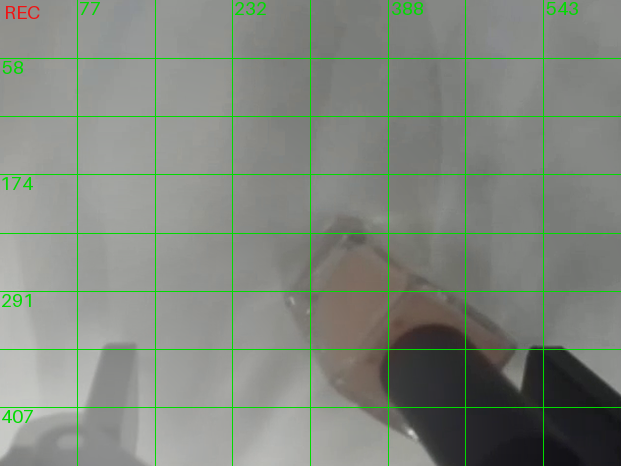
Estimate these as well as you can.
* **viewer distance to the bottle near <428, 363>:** 13.1 cm
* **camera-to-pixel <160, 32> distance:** 15.1 cm
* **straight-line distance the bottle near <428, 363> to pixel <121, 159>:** 7.8 cm
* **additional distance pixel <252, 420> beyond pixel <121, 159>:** 2.5 cm
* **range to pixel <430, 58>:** 16.7 cm
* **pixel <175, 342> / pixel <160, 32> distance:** 7.2 cm
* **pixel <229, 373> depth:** 17.6 cm
